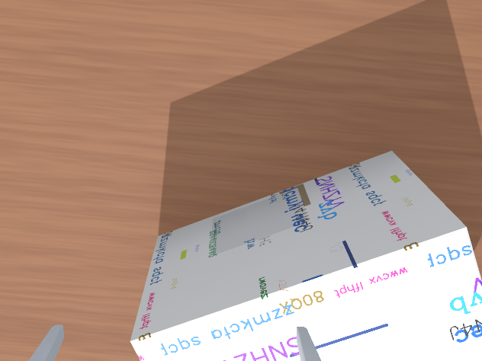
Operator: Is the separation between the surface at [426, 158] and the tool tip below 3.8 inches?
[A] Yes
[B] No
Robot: [B]
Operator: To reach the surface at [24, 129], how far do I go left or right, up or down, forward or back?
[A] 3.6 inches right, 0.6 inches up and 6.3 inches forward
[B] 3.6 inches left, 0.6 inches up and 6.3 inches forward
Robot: [B]
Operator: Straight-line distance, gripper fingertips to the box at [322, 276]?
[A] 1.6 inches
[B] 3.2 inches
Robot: [B]
